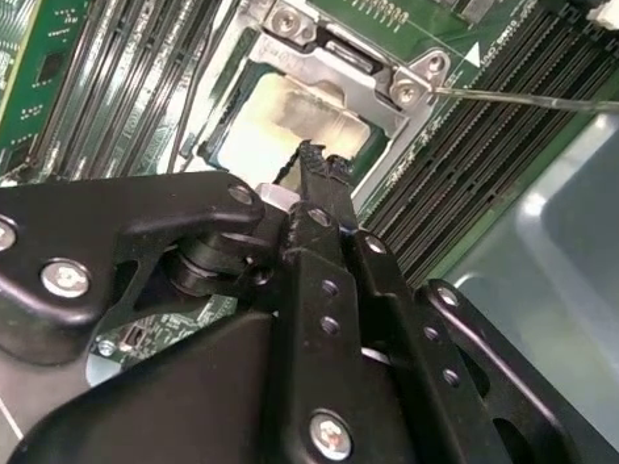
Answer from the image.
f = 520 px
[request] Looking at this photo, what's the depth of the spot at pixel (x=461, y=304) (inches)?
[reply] 4.8
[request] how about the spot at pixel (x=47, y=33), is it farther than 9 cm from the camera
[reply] yes
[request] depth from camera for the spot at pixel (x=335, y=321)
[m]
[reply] 0.086
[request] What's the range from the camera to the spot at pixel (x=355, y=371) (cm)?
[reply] 7.7
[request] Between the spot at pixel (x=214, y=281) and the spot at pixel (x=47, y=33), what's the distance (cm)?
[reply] 8.8
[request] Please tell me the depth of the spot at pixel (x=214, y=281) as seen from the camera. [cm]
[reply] 10.8
